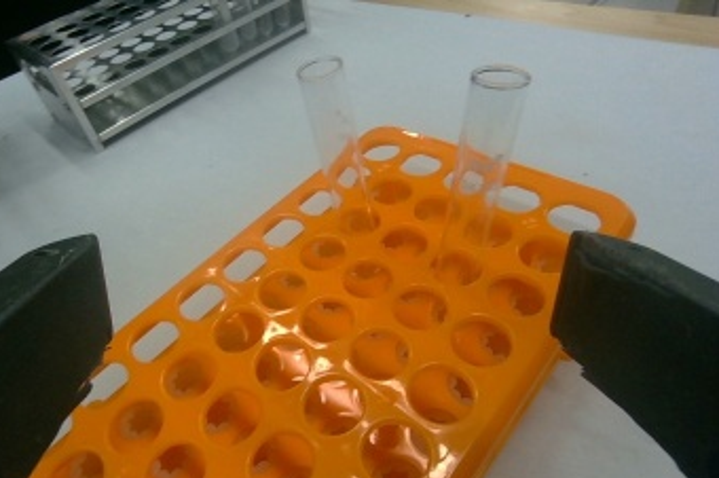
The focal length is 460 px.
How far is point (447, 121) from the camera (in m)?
0.313
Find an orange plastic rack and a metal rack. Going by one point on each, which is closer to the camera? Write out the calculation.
Orange plastic rack: at (337, 390), depth ≈ 14.4 cm
Metal rack: at (113, 60), depth ≈ 36.1 cm
Depths: 14.4 < 36.1
Closer: orange plastic rack
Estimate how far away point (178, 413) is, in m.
0.146
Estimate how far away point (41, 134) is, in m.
0.409
